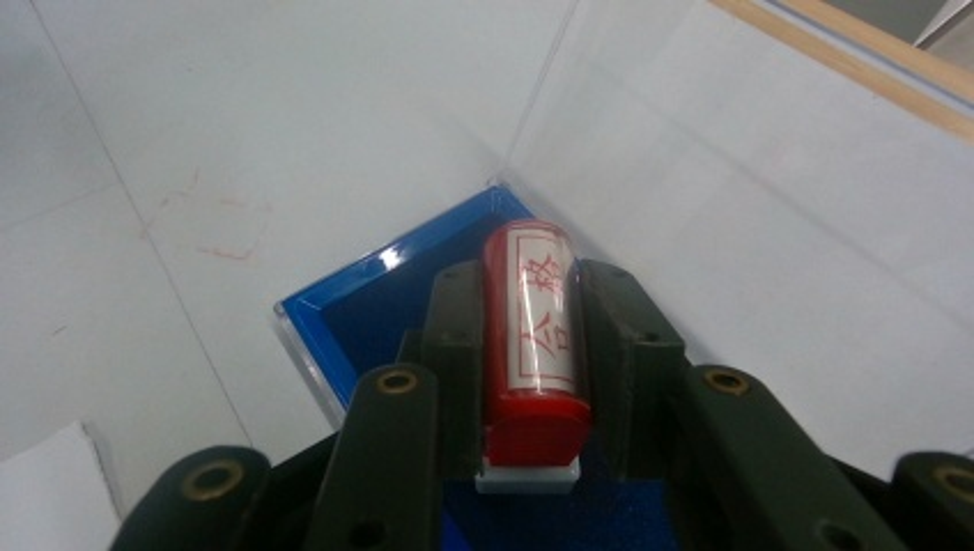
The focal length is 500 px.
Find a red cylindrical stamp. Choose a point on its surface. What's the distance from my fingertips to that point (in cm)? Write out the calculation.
Where the fingertips would meet: at (525, 304), depth ~ 11.2 cm
Red cylindrical stamp: at (536, 407), depth ~ 8.3 cm
Forward = object depth - fingertip depth = 8.3 - 11.2 = -2.9 cm
Right of the fingertips ~ -0.1 cm
Down from the fingertips ~ 1.5 cm
Total distance = sqrt(forward**2 + right**2 + down**2) = sqrt((-2.9)**2 + (-0.1)**2 + 1.5**2) = 3.3 cm
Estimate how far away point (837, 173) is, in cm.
20.5
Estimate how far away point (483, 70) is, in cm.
23.6
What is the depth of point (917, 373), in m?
0.16
